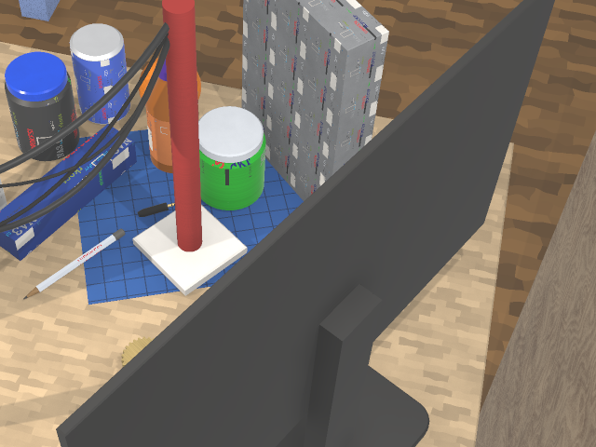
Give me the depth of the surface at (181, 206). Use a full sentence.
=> From the viewpoint of this photo, the surface at (181, 206) is 1.19 meters away.
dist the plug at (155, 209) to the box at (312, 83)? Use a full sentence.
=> Measured point to point, the plug at (155, 209) and the box at (312, 83) are 0.27 meters apart.
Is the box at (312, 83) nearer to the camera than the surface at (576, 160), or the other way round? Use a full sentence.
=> Comparing the surface at (576, 160) and the box at (312, 83), the smaller distance from the camera belongs to the box at (312, 83).
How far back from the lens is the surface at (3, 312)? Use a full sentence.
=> The camera's distance to the surface at (3, 312) comes out to 1.21 meters.
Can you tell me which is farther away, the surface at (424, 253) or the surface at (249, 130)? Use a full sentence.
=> Between the surface at (249, 130) and the surface at (424, 253), the one that lies farther from the camera is the surface at (249, 130).
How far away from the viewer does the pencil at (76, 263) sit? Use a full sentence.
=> In camera coordinates, the pencil at (76, 263) has a depth of 1.25 meters.
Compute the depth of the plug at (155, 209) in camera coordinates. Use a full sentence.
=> The camera is separated from the plug at (155, 209) by 1.30 meters.
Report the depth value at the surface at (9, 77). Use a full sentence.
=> From where the picture was taken, the surface at (9, 77) is about 1.26 meters away.
